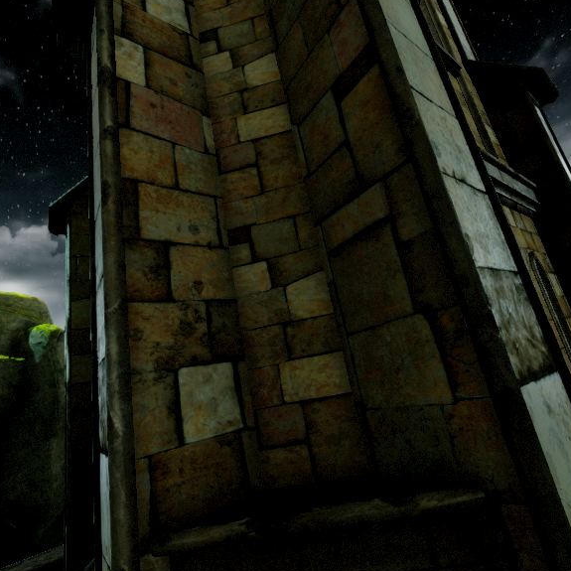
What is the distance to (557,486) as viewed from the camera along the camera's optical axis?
1.23 meters

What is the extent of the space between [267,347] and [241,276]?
543 millimetres

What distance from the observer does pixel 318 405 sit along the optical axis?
78.2 inches

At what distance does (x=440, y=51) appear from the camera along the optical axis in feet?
14.4

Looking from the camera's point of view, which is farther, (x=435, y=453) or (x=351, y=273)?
(x=351, y=273)

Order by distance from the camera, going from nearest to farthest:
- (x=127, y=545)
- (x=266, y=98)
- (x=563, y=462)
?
(x=563, y=462)
(x=127, y=545)
(x=266, y=98)

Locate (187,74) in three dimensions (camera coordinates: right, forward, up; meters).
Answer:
(-0.83, 2.74, 1.77)

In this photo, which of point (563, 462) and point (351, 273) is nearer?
point (563, 462)

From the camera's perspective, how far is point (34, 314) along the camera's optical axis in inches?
381

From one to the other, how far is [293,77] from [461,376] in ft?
8.11

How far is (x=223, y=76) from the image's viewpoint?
2.82 metres

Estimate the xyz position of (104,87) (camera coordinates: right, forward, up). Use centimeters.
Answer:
(-122, 221, 133)

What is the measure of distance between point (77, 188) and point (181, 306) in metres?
5.31

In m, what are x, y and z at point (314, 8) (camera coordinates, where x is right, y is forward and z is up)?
(0.22, 2.37, 2.04)

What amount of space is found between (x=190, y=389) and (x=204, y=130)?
202 cm

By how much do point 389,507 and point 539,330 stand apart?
1236 mm

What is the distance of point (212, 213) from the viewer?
7.87ft

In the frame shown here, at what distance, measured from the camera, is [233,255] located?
236 cm

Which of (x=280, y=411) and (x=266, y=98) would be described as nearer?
(x=280, y=411)

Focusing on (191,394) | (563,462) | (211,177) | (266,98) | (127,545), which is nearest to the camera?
(563,462)

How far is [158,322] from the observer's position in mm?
1911

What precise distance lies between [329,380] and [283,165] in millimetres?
1636

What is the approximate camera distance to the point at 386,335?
1775mm
